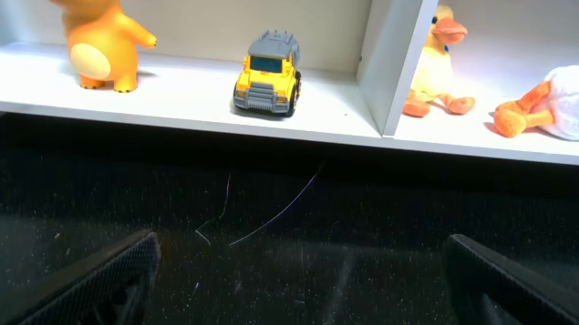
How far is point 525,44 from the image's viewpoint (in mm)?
384

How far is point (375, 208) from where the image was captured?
351 mm

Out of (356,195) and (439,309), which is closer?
(439,309)

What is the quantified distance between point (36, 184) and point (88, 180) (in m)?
0.053

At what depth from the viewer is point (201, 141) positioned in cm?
43.1

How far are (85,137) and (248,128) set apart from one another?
0.279 meters

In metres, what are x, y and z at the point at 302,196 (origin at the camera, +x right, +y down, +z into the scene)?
(0.015, 0.040, 0.356)

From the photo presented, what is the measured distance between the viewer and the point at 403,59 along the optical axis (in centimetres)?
26.5

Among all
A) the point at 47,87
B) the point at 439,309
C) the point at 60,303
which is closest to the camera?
the point at 60,303

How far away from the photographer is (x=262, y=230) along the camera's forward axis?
30.6 cm

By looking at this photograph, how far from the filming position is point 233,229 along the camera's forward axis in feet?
0.993

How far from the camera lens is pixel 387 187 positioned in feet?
1.272

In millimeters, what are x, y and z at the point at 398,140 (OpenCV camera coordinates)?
(109, -22, 297)

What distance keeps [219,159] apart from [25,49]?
327 mm

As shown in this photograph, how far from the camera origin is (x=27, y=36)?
439mm

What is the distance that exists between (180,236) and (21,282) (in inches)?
5.00

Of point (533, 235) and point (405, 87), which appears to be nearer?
point (405, 87)
